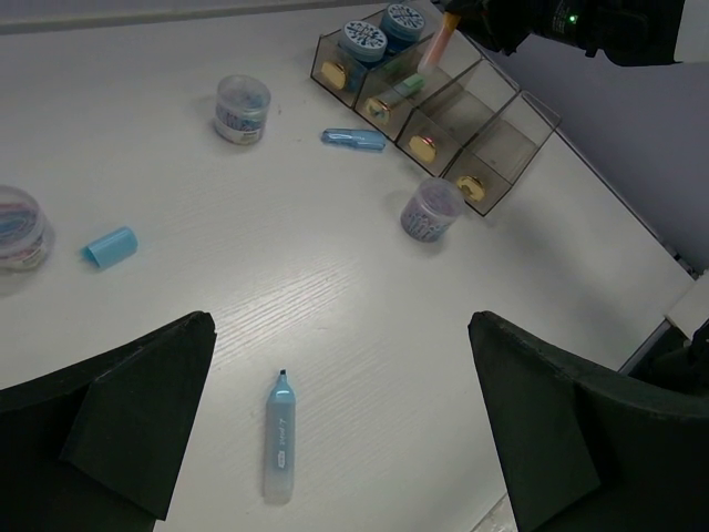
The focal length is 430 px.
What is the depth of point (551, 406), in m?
0.089
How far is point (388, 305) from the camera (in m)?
0.464
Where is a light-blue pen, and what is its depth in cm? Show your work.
Position in the image: (279, 464)
Endpoints: (277, 503), (283, 370)
Apparent size = √((283 - 277)² + (503 - 370)²) = 133 px
True size ≈ 10.5 cm
Distance from the camera = focal length × true size / apparent size = 430 × 10.5 / 133 = 33.9 cm
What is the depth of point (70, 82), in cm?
47.2
